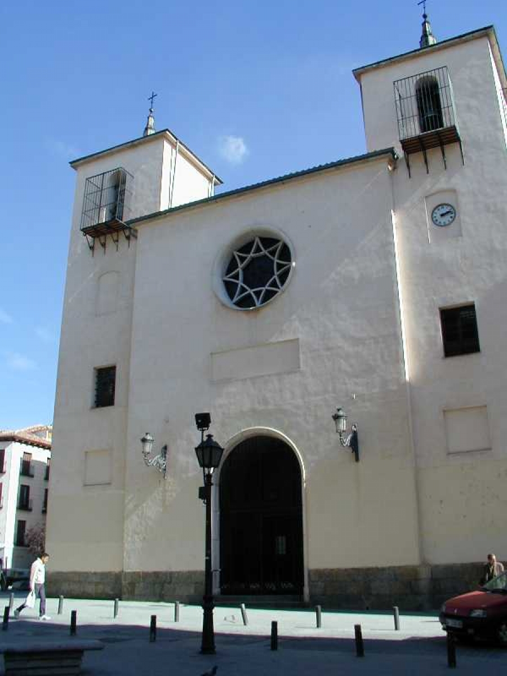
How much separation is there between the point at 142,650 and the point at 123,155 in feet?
65.2

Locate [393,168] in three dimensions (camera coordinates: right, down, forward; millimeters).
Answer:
(4057, -4923, 20141)

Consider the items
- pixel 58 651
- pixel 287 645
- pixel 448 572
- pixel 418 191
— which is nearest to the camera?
pixel 58 651

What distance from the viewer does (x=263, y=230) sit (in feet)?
70.6

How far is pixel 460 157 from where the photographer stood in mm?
19562

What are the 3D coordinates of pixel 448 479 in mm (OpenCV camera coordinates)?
(4775, 3476, 17047)

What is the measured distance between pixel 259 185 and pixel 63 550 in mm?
12935

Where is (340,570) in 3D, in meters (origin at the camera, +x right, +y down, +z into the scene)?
(2.16, 5.77, 17.27)

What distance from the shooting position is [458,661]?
9.26 m

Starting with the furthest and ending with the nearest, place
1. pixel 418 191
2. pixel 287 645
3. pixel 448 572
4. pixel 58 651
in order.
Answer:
pixel 418 191
pixel 448 572
pixel 287 645
pixel 58 651

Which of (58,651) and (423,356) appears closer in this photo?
(58,651)

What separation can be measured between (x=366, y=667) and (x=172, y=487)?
468 inches

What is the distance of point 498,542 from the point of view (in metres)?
16.2

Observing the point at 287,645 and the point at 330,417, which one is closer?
the point at 287,645

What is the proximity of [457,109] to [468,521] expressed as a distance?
11.7 meters

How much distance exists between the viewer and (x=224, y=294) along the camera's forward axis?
21.4 metres

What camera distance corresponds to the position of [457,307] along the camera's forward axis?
18.4 meters

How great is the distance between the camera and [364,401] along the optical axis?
59.8ft

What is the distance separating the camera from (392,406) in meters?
17.8

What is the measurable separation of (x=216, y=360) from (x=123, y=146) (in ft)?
33.7

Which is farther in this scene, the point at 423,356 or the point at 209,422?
the point at 423,356

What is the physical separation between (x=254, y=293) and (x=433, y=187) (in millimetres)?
6041

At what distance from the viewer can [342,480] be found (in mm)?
17891
